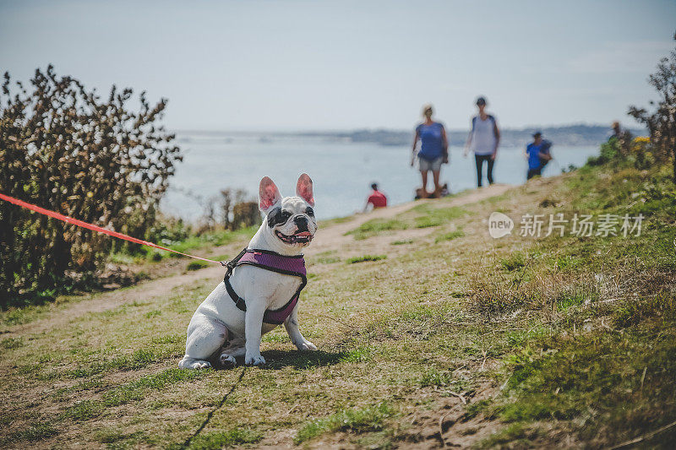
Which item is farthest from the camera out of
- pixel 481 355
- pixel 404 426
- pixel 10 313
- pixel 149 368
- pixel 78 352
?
pixel 10 313

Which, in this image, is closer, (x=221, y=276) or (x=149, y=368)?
(x=149, y=368)

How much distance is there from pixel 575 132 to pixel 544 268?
218 feet

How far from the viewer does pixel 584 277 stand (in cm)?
588

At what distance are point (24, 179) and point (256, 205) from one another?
31.3ft

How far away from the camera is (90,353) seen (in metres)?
7.17

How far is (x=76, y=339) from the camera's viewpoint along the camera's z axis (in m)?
8.16

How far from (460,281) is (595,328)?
103 inches

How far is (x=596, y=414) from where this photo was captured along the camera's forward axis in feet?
11.3

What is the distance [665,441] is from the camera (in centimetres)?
305

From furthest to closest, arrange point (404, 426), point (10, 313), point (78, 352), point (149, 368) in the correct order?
point (10, 313) > point (78, 352) > point (149, 368) > point (404, 426)

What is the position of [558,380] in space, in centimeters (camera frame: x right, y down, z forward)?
(162, 114, 395)

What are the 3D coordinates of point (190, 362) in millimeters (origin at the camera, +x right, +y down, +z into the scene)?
(-1543, 1441, 5629)

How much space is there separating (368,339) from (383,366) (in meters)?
0.85

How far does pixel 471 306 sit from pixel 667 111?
7.92m

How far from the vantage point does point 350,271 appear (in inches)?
379

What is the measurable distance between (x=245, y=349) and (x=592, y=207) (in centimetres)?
771

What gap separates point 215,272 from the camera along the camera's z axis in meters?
12.0

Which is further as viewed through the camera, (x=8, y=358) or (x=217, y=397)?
(x=8, y=358)

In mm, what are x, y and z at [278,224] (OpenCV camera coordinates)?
(-584, -8, 5273)

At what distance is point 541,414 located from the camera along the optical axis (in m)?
3.62

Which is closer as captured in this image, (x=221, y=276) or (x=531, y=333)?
(x=531, y=333)

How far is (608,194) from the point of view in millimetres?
10930
